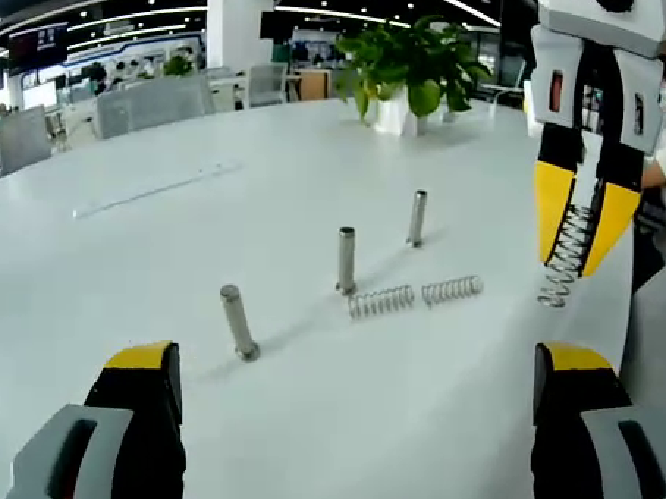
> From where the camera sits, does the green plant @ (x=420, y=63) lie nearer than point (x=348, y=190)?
No
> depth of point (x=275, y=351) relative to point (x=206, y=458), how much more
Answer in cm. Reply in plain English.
My estimate is 7.0 centimeters.
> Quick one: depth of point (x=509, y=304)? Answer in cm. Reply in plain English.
Roughly 23.4 centimeters.
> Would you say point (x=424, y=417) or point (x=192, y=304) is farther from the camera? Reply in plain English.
Point (x=192, y=304) is farther.
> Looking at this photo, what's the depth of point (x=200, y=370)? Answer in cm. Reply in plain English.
Estimated at 18.7 centimeters.
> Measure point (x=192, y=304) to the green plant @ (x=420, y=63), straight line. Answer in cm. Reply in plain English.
I'd say 60.2 centimeters.
